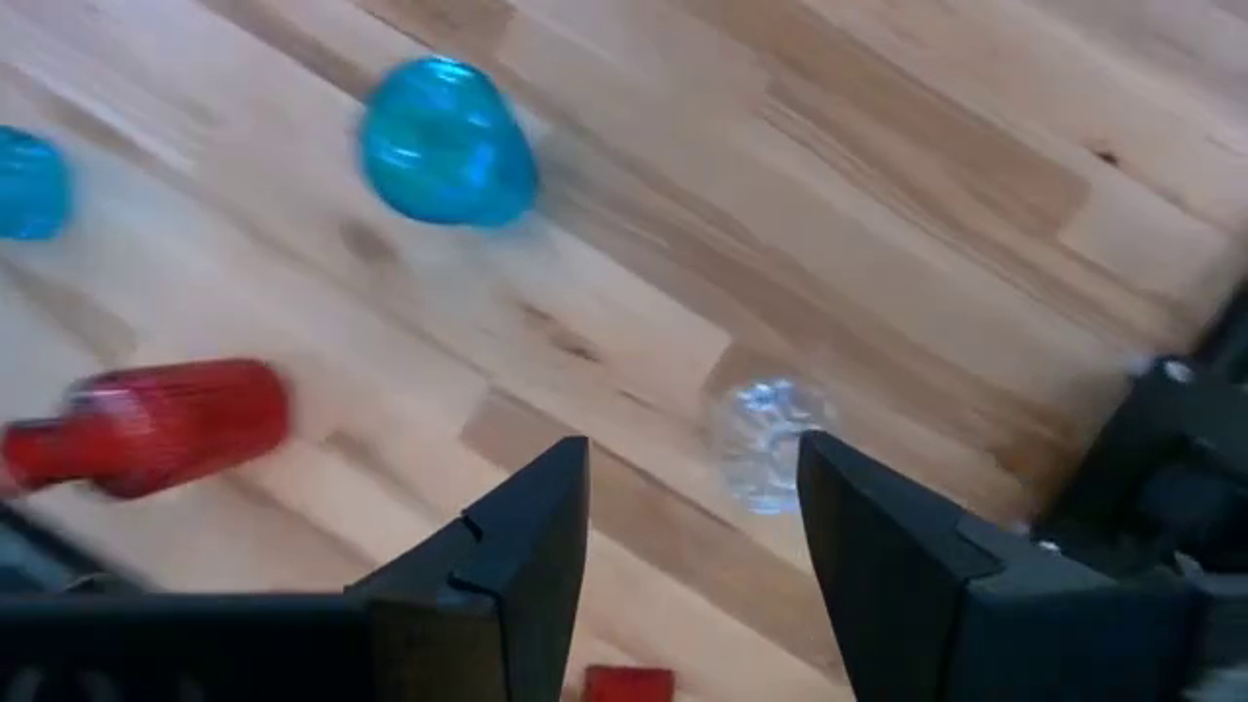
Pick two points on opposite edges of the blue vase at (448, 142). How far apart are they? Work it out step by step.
True size ≈ 6.9 cm
Endpoints: (448, 59), (448, 223)
Size in pixels = 223 − 59 = 164 px
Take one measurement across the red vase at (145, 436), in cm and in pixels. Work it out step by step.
True size ≈ 5.5 cm
Endpoints: (136, 370), (153, 489)
Size in pixels = √((153 − 136)² + (489 − 370)²) = 120 px
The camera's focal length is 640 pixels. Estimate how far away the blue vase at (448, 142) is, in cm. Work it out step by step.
Depth = focal length × true size ÷ size in pixels = 640 × 6.9 ÷ 164 = 26.9 cm
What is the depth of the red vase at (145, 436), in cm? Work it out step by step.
Depth = focal length × true size ÷ size in pixels = 640 × 5.5 ÷ 120 = 29.3 cm
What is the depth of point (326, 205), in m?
0.36
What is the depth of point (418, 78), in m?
0.26
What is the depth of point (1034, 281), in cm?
33.1
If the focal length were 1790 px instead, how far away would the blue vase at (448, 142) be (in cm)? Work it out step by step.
Depth = focal length × true size ÷ size in pixels = 1790 × 6.9 ÷ 164 = 75.3 cm
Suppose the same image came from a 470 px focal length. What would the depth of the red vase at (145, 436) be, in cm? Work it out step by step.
Depth = focal length × true size ÷ size in pixels = 470 × 5.5 ÷ 120 = 21.5 cm
